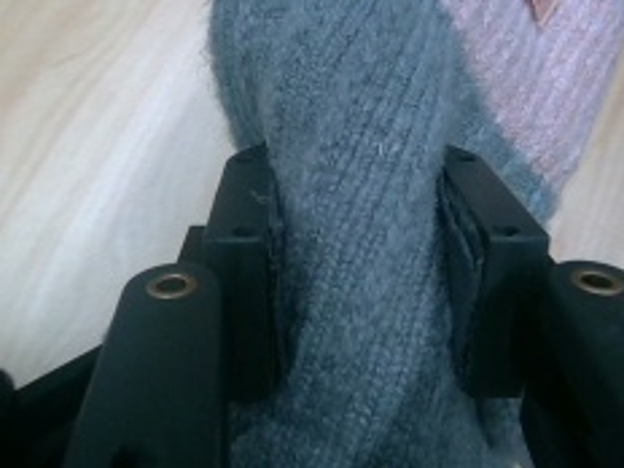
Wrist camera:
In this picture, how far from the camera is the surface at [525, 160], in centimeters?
12.6 cm
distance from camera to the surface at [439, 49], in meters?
0.101 m
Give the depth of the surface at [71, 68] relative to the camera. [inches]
10.4 in
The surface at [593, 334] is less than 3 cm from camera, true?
nope
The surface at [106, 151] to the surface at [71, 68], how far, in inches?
1.8 in
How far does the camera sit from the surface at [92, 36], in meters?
0.267 m
